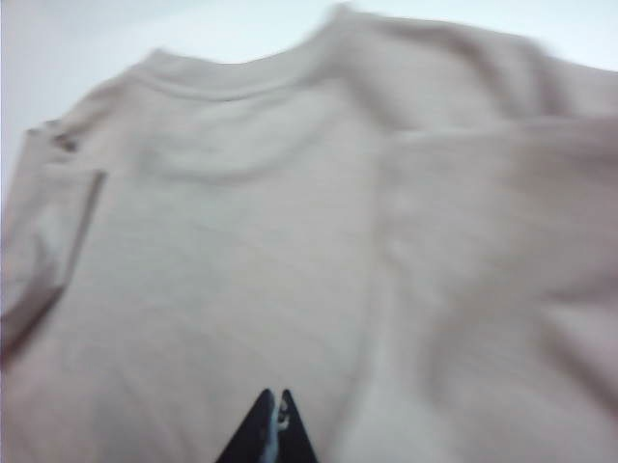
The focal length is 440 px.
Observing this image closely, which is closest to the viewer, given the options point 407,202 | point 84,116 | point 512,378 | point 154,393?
point 512,378

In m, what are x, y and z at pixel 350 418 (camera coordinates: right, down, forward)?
(0.017, 0.090, 0.210)

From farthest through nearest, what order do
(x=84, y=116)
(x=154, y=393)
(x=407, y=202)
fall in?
1. (x=84, y=116)
2. (x=154, y=393)
3. (x=407, y=202)

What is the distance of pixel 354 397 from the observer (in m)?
0.21

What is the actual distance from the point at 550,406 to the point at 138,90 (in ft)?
1.06

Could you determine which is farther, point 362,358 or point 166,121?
point 166,121

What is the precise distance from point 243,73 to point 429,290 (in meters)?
0.19

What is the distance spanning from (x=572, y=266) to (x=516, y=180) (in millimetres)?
42

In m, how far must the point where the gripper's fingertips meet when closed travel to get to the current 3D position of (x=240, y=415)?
0.16

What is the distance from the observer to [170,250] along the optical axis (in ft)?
0.96

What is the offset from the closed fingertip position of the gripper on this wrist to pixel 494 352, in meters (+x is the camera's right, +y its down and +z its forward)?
(0.084, 0.014, 0.087)

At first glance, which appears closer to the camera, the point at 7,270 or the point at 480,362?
the point at 480,362

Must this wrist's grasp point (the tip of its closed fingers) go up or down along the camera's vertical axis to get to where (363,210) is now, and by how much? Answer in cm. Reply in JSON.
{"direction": "up", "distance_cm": 4.7}

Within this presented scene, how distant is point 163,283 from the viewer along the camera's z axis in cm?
29.0

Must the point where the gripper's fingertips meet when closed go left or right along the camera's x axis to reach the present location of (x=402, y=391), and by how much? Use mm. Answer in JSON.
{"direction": "right", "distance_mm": 49}

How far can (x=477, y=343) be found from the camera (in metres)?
0.19

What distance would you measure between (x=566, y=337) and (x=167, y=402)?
8.74 inches

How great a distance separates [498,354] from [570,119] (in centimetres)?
10.3

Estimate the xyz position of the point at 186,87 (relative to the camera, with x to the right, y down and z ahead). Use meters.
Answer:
(-0.090, -0.101, 0.312)

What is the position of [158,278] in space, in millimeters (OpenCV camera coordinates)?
(-104, 32, 293)

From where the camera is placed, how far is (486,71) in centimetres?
20.7

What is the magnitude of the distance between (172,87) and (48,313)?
7.92 inches

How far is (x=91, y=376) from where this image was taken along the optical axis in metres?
0.31

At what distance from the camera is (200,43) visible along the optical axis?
32.7cm

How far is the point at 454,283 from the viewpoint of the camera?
0.645 ft

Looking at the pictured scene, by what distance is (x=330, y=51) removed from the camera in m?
0.25

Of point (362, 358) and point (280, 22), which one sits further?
point (280, 22)
